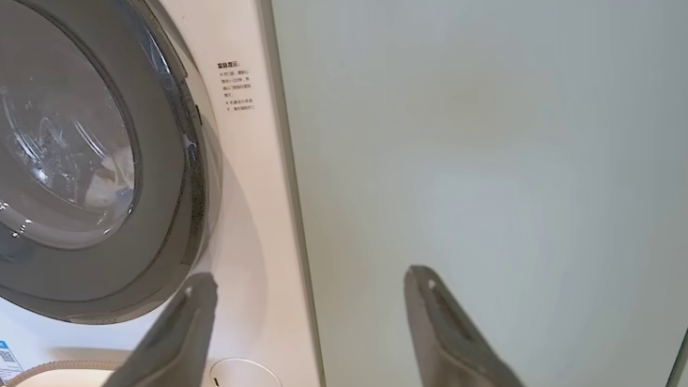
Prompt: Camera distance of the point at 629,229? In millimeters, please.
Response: Approximately 458 mm.

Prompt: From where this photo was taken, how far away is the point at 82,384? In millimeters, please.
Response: It's 628 mm away.

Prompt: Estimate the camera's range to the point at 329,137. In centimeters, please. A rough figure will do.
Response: That's 45 cm.

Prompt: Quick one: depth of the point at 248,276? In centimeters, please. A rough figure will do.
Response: That's 54 cm.

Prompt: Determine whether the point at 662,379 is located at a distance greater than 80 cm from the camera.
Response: No.

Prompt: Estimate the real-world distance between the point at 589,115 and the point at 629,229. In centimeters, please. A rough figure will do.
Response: They're about 13 cm apart.

